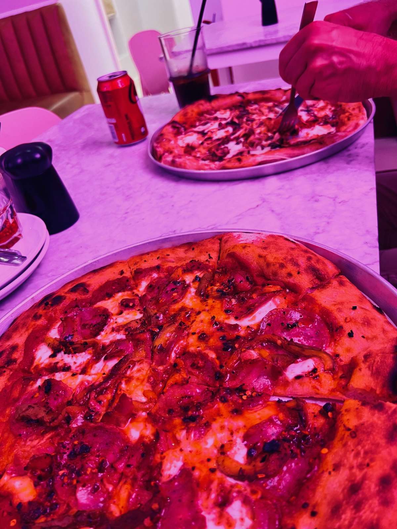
In the actual world, the round metal pizza tray at (x=267, y=166) is how far from the red soda can at (x=121, y=108) (m)? Round it. Digits only.
0.28
What depth does the camera see the small glass tumbler at (x=184, y=66) at (m)? Round it. Digits only.
1.10
what is distance of the red soda can at (x=121, y=108) to the camera
Measure in m. Round it. Digits only.
1.00
I need to know: is the point at (x=278, y=396) nearer the camera than the point at (x=286, y=168) is?
yes
Relative to the camera, is the point at (x=385, y=194) nearer than the round metal pizza tray at (x=267, y=166)?
no
